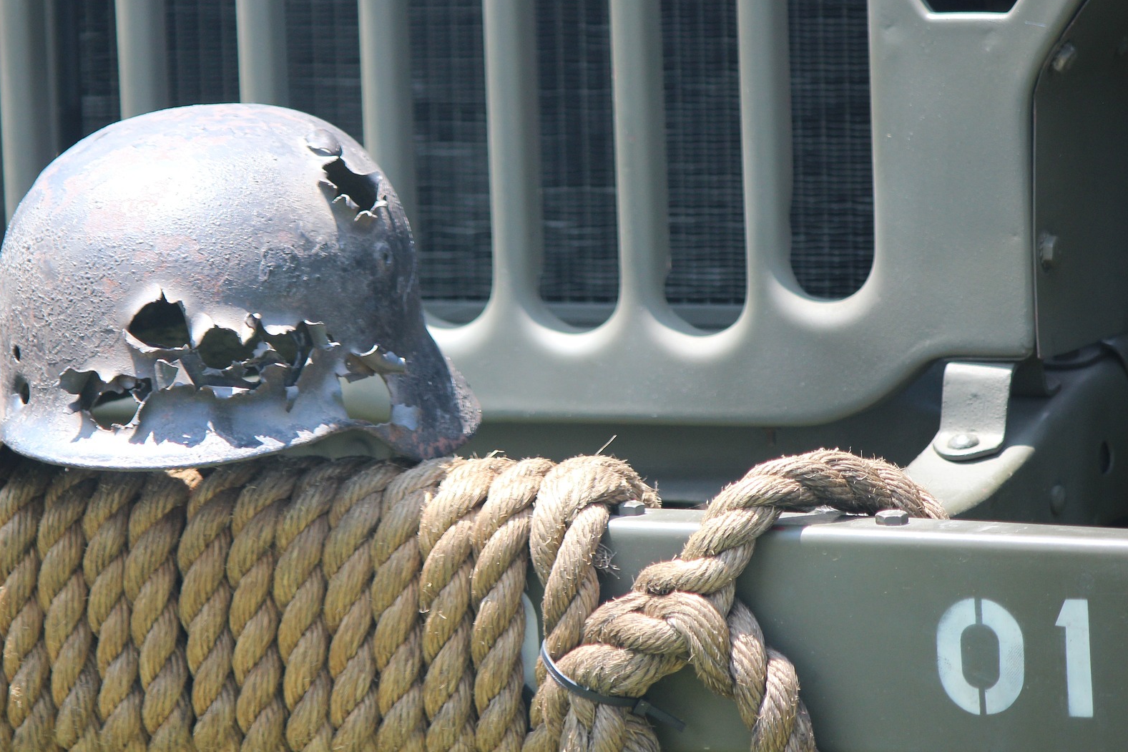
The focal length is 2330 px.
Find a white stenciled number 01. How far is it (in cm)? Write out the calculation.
Pixel: (1011, 656)
Opposite edges: (938, 650), (1089, 663)
Size in pixels = sqrt((1089 - 938)**2 + (663 - 650)**2) = 152 px
Physical size ~ 8.3 cm
Depth = focal length * physical size / size in pixels = 2330 * 8.3 / 152 = 127.2 cm
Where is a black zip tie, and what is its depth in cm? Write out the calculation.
Pixel: (609, 699)
Opposite edges: (542, 665), (683, 728)
Size in pixels = sqrt((683 - 542)**2 + (728 - 665)**2) = 154 px
Physical size ~ 8.8 cm
Depth = focal length * physical size / size in pixels = 2330 * 8.8 / 154 = 133.1 cm
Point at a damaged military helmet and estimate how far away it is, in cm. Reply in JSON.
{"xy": [214, 298], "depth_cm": 136.0}
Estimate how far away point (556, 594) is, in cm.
133.3
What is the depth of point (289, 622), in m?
1.38
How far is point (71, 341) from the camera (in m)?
1.40
